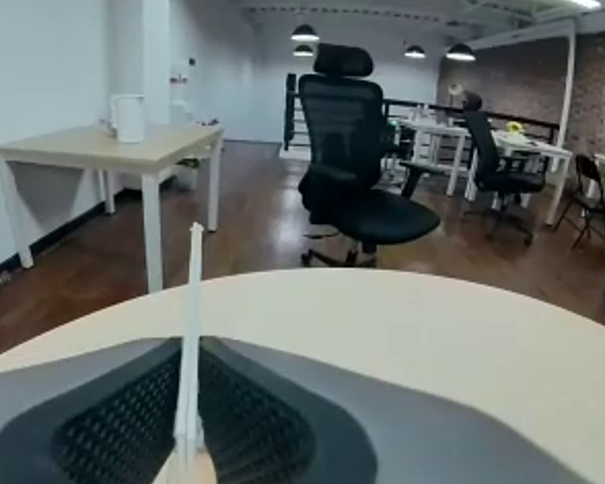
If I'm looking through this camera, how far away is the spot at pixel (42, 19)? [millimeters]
1015 mm

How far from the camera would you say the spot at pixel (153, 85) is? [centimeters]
211 cm

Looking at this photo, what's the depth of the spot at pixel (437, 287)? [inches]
21 in

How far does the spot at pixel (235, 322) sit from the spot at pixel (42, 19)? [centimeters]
196 cm

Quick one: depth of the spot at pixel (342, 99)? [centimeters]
148 cm

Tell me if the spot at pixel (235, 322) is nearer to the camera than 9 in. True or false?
false

